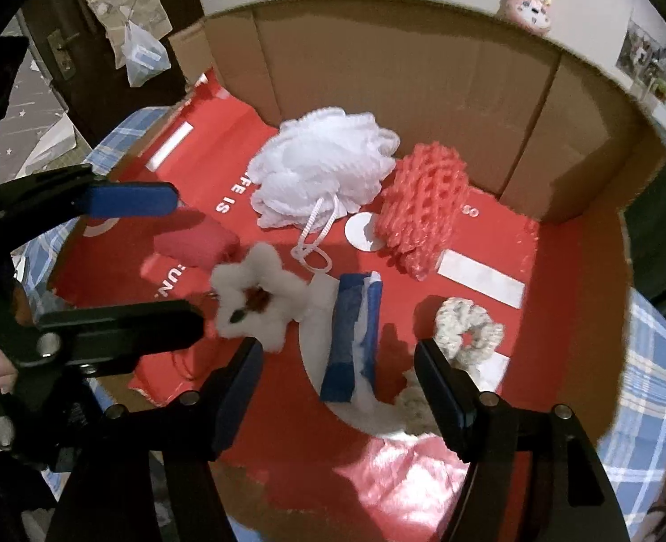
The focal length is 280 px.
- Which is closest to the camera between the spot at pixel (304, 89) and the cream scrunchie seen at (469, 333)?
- The cream scrunchie seen at (469, 333)
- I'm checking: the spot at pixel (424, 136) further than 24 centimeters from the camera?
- No
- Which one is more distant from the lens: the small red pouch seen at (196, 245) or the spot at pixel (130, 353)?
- The small red pouch seen at (196, 245)
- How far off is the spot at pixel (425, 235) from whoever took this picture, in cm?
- 14.2 centimeters
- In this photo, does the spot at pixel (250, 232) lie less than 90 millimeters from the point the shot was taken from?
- No
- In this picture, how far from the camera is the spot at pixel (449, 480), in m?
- 0.116 meters
